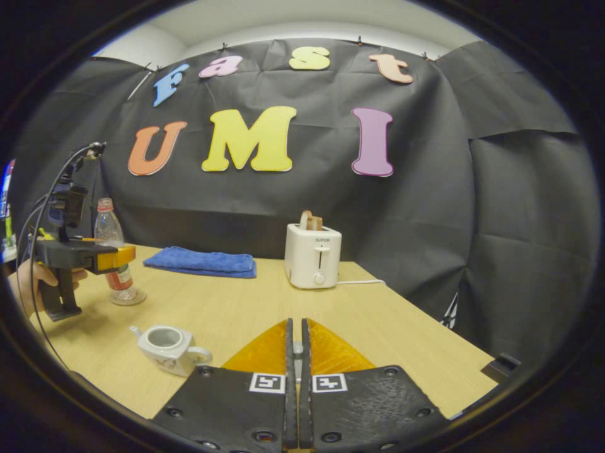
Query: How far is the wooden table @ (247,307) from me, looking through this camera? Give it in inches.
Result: 14.5 inches
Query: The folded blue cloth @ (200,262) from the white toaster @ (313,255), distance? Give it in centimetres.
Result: 34.8 centimetres
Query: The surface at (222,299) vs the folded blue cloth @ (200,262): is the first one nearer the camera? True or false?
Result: True
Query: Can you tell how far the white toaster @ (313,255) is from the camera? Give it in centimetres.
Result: 48.7 centimetres
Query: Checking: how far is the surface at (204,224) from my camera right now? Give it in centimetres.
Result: 69.5 centimetres
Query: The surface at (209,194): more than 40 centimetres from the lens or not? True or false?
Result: True
